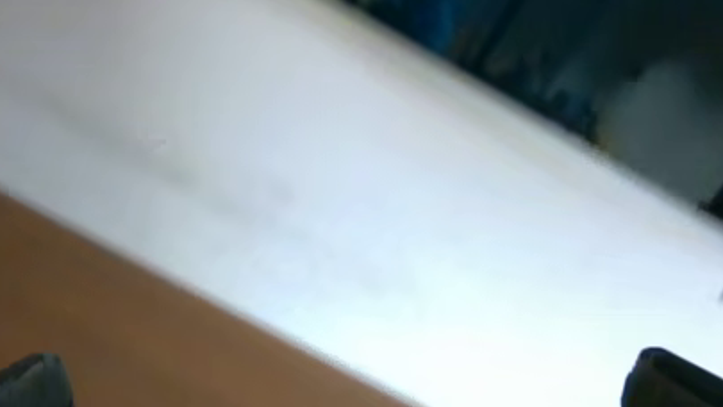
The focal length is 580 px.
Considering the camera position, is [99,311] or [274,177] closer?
[99,311]

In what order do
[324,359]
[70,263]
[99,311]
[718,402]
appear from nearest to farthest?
[718,402] < [99,311] < [70,263] < [324,359]

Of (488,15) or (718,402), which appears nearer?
(718,402)

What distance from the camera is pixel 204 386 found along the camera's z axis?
60.0 cm

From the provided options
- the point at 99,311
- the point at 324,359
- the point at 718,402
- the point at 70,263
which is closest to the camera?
the point at 718,402

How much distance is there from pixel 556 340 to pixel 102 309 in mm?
533

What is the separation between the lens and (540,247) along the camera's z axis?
2.281ft

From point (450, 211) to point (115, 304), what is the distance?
0.39 meters

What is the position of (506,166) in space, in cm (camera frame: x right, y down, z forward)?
(16.6, -4.2, 66.6)

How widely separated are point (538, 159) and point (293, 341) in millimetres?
375

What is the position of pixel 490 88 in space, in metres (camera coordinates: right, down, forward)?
(0.147, -0.132, 0.659)

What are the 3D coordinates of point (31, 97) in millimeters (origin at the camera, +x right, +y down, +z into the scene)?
(-381, -123, 656)

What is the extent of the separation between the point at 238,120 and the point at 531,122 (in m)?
0.33

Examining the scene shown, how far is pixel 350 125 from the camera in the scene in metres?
0.66

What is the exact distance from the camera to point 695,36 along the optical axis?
2.100 feet

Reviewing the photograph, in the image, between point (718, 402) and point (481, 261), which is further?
point (481, 261)

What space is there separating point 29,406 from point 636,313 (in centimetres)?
74.8

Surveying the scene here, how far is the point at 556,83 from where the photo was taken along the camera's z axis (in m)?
0.66

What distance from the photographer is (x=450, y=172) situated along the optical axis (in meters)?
0.67

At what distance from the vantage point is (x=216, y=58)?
0.64 metres

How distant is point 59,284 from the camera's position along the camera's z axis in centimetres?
61.0

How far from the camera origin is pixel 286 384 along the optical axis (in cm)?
67.1

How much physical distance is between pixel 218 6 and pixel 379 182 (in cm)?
26.5
